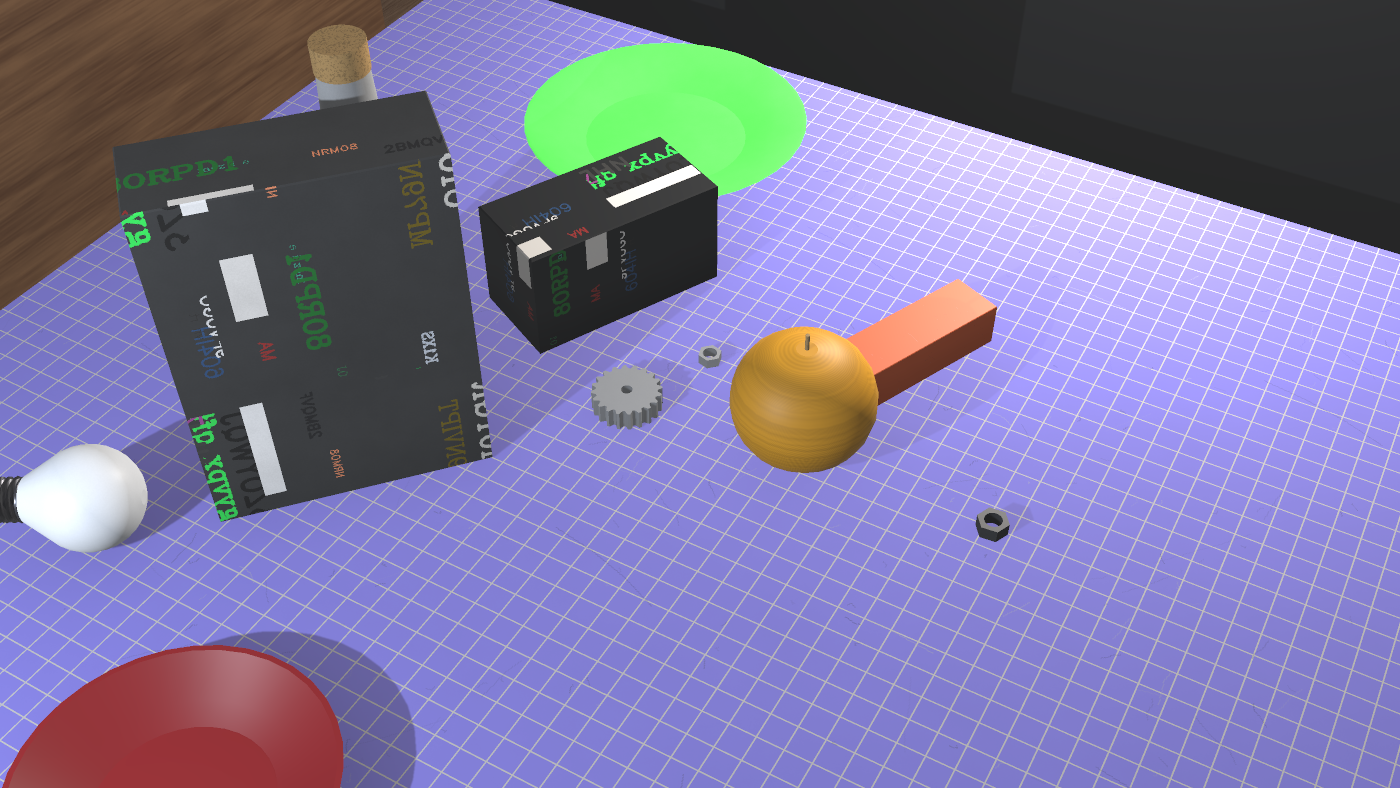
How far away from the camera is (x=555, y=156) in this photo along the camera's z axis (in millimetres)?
1079

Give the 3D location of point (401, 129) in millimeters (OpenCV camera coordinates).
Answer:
(-148, -131, 756)

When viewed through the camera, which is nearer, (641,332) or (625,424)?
(625,424)

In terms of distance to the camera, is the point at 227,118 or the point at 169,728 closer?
the point at 169,728

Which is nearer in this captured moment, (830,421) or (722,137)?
(830,421)

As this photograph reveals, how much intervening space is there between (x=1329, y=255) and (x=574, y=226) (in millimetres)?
506

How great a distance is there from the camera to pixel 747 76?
1.154 meters

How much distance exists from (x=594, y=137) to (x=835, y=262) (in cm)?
21.8

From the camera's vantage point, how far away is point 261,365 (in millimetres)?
790

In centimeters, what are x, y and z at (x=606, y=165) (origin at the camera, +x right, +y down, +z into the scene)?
(-5.9, -14.5, 97.1)

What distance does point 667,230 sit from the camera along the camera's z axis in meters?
0.953

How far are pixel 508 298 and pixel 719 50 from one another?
322mm

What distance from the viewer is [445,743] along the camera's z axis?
750 mm

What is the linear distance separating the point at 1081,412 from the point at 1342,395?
0.161m

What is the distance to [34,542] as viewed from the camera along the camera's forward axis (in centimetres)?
84.4

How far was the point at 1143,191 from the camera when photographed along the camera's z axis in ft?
3.525

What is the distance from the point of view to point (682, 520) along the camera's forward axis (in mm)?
854
